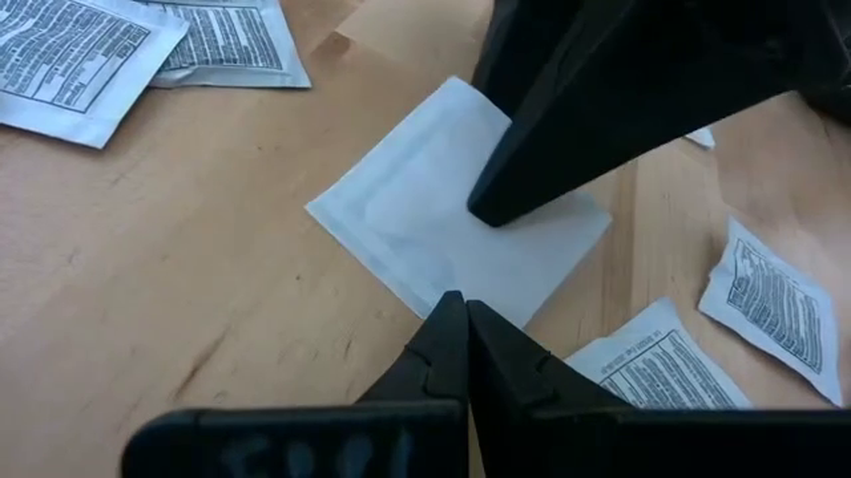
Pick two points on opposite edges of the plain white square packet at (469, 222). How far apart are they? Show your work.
Actual span ≈ 6.9 cm
Endpoints: (381, 140), (548, 297)
Span in the image = √((548 - 381)² + (297 - 140)²) = 229 px
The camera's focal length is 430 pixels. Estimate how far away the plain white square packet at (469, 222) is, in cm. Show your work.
Depth = focal length × actual span / span in the image = 430 × 6.9 / 229 = 13.0 cm
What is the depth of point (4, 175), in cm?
9.5
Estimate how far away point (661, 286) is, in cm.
14.2
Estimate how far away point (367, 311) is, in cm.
10.7
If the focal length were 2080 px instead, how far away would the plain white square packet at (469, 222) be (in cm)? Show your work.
Depth = focal length × actual span / span in the image = 2080 × 6.9 / 229 = 62.7 cm
